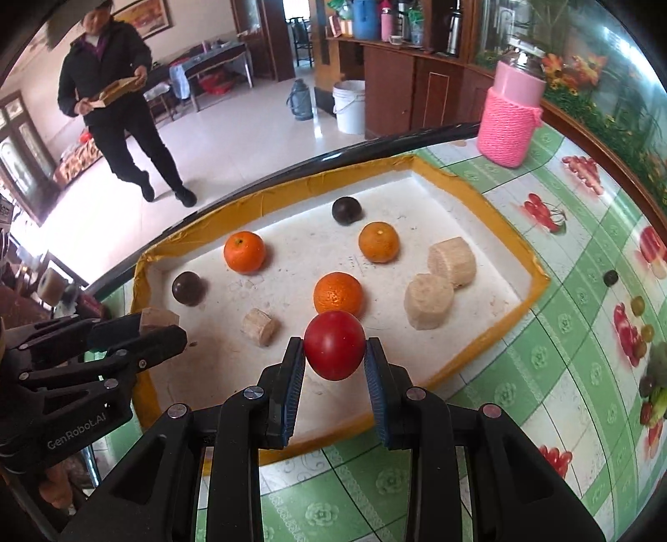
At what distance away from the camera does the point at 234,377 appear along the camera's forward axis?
16.3 centimetres

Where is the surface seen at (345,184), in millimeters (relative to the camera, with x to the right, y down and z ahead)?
(14, -90, 233)

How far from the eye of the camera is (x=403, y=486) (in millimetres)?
119

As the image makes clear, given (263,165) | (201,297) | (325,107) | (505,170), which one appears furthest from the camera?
(325,107)

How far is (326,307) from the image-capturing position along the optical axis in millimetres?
162

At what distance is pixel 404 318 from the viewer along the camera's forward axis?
177mm

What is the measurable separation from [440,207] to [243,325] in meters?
0.205

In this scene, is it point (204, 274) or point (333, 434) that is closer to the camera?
point (333, 434)

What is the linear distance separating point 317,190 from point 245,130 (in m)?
2.157

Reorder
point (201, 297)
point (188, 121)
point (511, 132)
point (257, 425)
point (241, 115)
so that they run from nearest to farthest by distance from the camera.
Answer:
point (257, 425) → point (201, 297) → point (511, 132) → point (241, 115) → point (188, 121)

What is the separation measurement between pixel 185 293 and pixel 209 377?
7.0 centimetres

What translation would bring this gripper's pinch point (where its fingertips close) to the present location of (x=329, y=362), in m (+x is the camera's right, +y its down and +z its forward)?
(-0.002, -0.001, -0.025)

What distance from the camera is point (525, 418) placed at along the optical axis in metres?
0.127

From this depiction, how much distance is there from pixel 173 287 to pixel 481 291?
250 mm

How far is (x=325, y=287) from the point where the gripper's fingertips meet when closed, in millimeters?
47

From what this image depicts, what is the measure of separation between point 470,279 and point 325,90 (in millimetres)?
2253

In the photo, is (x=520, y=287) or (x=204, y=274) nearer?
(x=520, y=287)

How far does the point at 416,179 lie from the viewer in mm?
247

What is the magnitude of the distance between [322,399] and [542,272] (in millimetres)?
178

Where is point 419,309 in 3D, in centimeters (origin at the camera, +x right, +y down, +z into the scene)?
(5.3, 1.9, 14.8)

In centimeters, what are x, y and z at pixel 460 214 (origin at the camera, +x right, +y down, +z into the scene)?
(11.8, -5.8, 20.9)

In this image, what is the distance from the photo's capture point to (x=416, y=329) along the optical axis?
0.561 ft

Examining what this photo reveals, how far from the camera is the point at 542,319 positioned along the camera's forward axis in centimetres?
16.4

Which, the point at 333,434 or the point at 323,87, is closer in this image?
the point at 333,434

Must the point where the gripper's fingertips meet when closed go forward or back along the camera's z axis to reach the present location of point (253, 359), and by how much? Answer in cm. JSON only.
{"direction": "forward", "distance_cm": 4.0}

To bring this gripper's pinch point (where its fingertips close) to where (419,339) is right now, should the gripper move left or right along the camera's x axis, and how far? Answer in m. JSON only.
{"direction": "right", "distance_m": 0.060}

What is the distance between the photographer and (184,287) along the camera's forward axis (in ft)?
0.597
